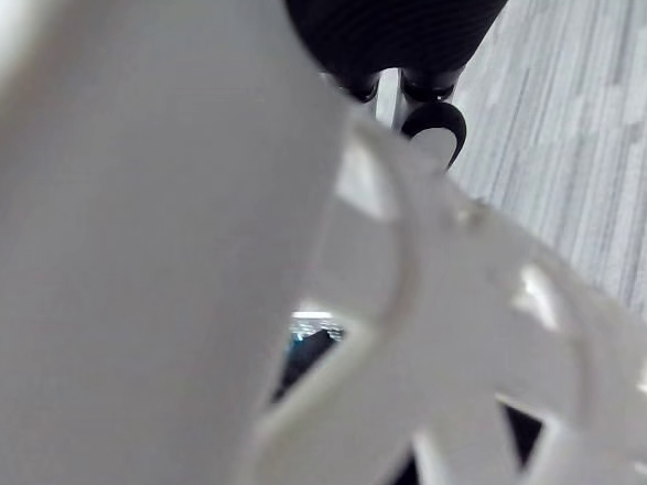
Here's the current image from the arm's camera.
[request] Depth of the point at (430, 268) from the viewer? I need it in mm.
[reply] 119mm
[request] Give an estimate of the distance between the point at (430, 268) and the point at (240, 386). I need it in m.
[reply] 0.074m
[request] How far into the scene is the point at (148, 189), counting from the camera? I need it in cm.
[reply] 9.8cm
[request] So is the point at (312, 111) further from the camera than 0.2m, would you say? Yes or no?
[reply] no
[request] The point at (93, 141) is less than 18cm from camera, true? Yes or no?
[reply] yes
